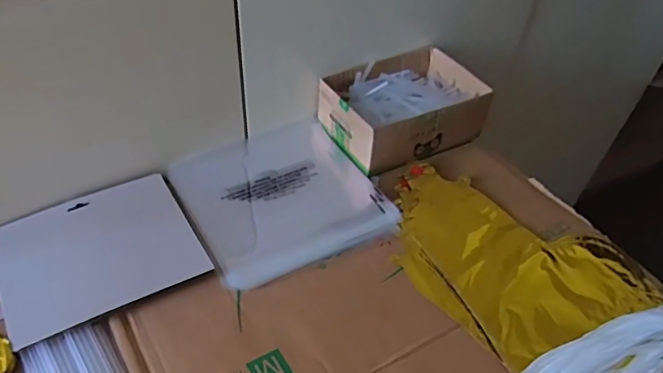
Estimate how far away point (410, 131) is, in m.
0.628
